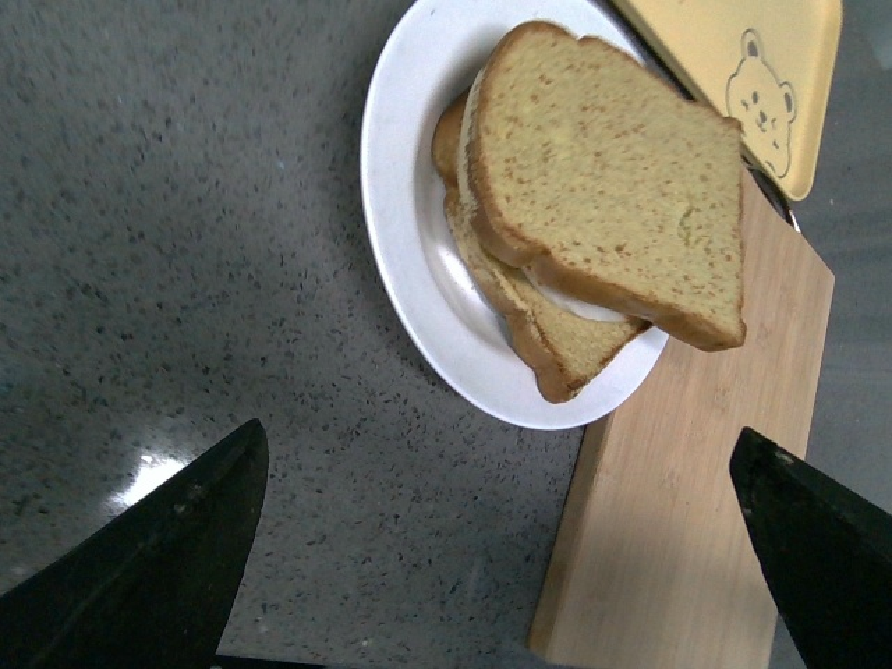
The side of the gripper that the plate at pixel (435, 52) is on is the left.
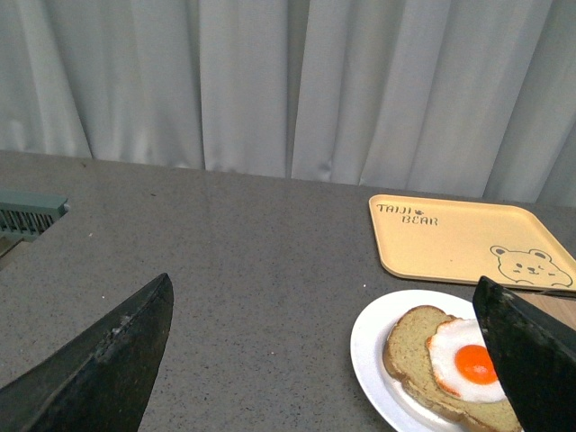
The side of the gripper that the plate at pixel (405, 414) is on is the right.
